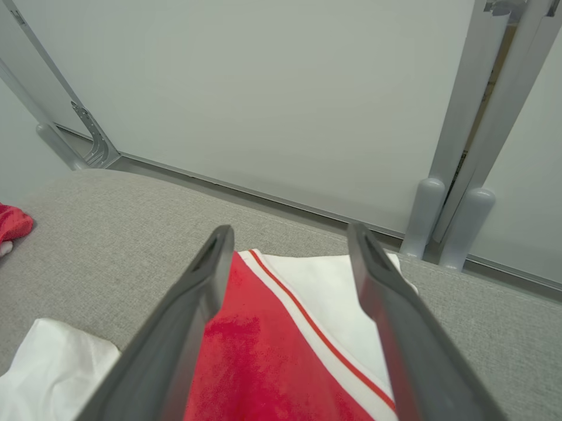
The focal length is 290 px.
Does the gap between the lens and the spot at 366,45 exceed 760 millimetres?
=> nope
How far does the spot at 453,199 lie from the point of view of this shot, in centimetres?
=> Somewhere near 44.7 centimetres.
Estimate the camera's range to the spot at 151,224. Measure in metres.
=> Its depth is about 0.334 metres.
